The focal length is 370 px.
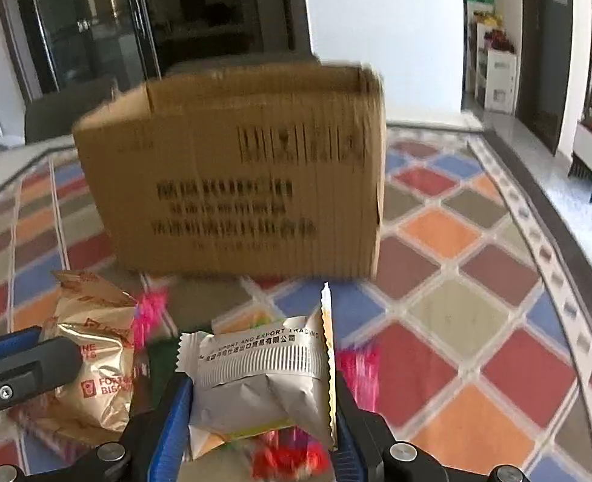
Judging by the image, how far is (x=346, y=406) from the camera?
0.090 metres

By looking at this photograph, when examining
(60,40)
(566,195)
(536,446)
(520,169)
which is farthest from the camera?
(566,195)

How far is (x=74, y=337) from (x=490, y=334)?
0.876ft

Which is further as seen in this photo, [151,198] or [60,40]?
[60,40]

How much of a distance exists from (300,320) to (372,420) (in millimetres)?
38

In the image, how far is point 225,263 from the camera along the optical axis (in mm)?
302

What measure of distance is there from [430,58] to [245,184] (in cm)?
133.6

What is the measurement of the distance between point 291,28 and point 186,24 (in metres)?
2.484

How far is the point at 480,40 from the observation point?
295.6 centimetres

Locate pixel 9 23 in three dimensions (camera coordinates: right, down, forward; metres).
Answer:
(-1.435, -1.218, 1.284)

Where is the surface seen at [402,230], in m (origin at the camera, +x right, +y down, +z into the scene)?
(0.104, -0.011, 0.359)

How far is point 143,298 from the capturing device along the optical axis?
0.267 meters

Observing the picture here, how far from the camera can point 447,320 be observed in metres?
0.264

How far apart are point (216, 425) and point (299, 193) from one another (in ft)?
0.585

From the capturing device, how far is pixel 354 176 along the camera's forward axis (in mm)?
241

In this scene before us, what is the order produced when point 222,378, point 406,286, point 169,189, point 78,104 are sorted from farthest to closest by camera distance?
point 78,104, point 406,286, point 169,189, point 222,378

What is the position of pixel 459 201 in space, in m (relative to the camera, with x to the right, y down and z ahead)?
(0.187, -0.048, 0.398)

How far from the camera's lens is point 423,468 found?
0.065 m

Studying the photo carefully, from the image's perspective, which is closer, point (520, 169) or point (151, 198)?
point (151, 198)

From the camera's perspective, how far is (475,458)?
176 mm

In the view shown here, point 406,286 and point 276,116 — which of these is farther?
point 406,286

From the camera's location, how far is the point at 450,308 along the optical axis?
0.273 meters

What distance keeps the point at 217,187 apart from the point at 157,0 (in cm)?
382.7
